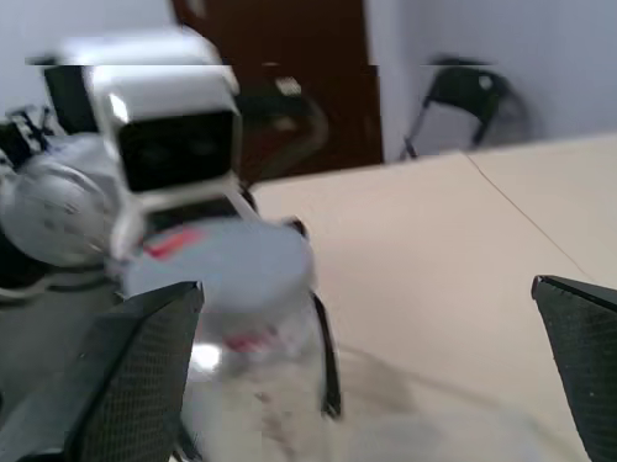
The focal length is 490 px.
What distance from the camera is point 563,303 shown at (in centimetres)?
8.8

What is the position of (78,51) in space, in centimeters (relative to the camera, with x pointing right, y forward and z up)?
(-7.4, 16.0, 5.8)

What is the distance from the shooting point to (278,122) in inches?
7.67

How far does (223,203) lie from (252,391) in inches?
3.92

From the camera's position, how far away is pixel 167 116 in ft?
0.528

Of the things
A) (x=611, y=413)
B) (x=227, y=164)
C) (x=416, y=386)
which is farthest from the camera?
(x=416, y=386)

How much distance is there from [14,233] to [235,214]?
15.3 cm

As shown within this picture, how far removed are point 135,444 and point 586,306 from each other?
0.075m

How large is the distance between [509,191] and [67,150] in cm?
48.9

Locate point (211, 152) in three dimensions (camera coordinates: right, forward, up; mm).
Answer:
(-36, 183, 29)

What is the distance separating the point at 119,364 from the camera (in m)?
0.065

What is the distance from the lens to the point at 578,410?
8.2cm

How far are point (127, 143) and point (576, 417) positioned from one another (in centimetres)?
15.0

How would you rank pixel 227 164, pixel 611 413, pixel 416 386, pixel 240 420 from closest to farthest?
pixel 611 413, pixel 240 420, pixel 227 164, pixel 416 386

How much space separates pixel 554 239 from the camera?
47.6 centimetres

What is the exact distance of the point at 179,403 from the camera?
88 mm

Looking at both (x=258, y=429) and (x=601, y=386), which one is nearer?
(x=601, y=386)

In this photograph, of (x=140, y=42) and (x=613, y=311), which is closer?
(x=613, y=311)

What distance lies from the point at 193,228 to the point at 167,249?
11 millimetres

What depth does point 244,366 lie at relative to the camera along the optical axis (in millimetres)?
116

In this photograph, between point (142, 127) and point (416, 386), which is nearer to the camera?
point (142, 127)

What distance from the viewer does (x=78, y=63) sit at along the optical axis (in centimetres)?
16.2

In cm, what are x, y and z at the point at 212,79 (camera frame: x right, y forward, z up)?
(-3.2, 16.5, 5.1)
